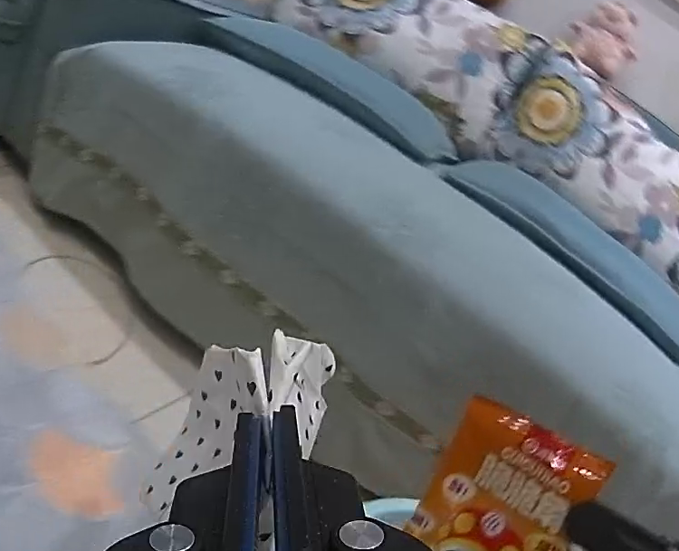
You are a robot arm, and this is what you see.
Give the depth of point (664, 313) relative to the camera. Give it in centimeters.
about 93.3 centimeters
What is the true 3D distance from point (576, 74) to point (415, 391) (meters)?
about 0.872 meters
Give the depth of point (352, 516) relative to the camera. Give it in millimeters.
about 86 millimeters
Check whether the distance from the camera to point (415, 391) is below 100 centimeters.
yep
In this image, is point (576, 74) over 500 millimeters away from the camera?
yep
